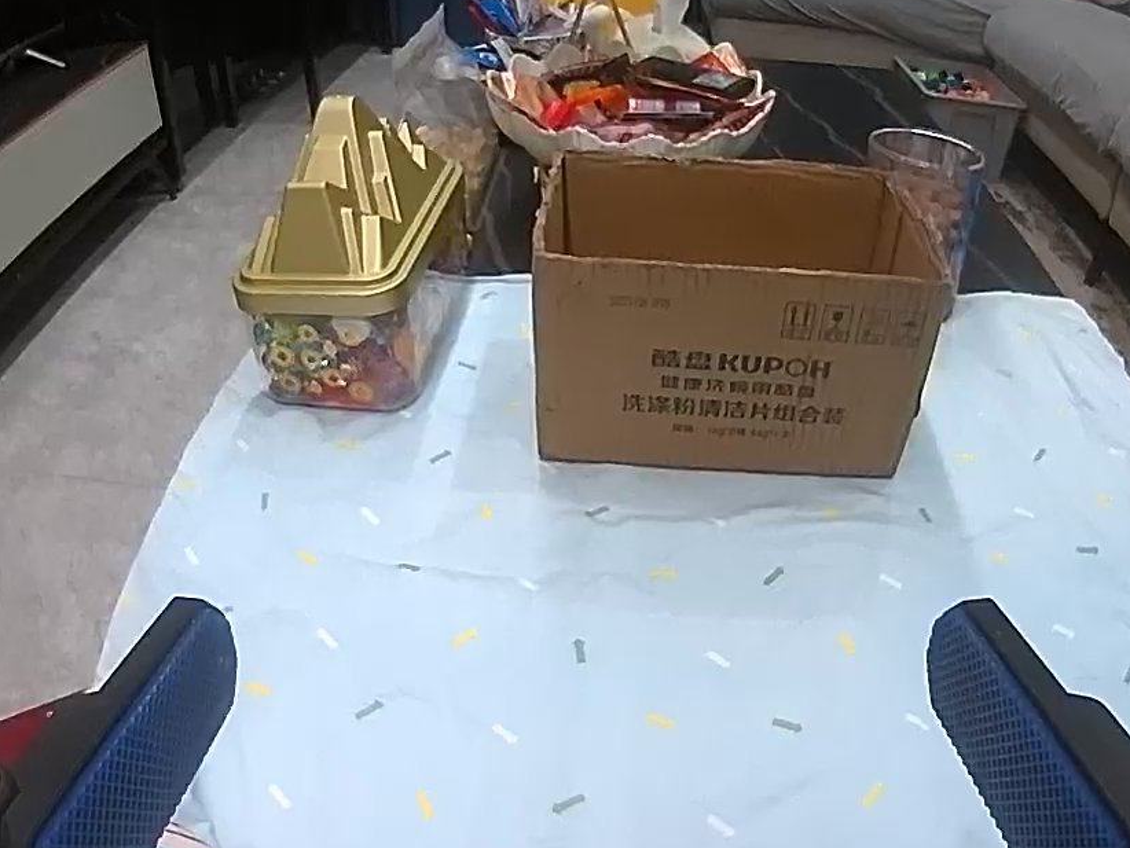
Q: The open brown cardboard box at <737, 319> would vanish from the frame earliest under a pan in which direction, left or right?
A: Left
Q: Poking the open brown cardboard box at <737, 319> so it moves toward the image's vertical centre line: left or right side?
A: Right
